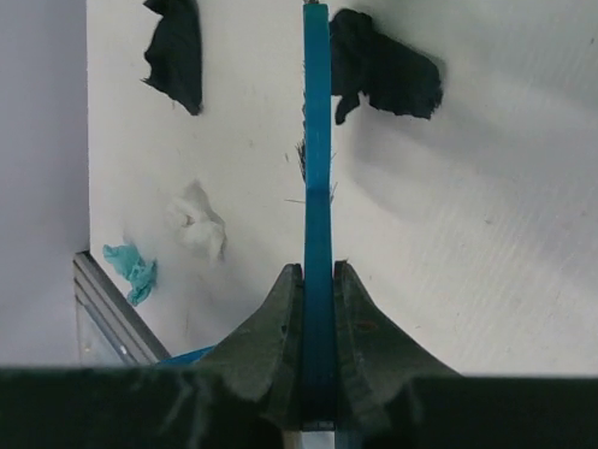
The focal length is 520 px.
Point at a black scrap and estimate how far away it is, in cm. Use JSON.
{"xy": [173, 49], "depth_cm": 35.0}
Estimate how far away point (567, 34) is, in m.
0.192
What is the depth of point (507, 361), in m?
0.242
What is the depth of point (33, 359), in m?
0.698
